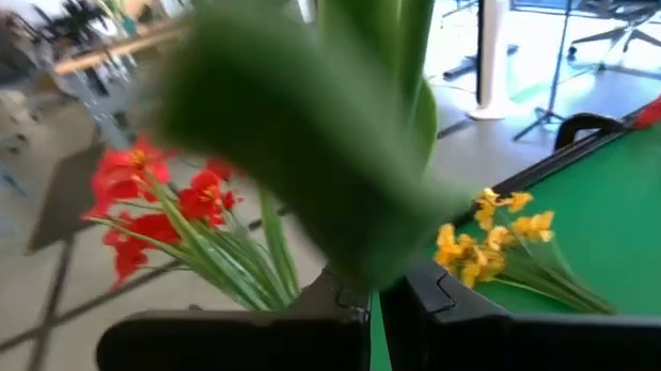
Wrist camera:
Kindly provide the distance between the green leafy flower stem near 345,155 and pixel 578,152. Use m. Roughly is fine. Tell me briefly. Between the green leafy flower stem near 345,155 and pixel 578,152, the distance is 0.6 m.
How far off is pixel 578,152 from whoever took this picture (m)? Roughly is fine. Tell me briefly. The z-distance from the camera to pixel 578,152 is 0.5 m.
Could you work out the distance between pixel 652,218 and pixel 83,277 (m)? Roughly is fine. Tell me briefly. In the real scene, pixel 652,218 and pixel 83,277 are separated by 2.2 m, point to point.
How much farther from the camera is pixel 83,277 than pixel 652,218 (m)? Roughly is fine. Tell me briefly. Pixel 83,277 sits deeper in the scene than pixel 652,218, by 1.4 m.
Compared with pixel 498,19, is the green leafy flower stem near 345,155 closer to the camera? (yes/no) Yes.
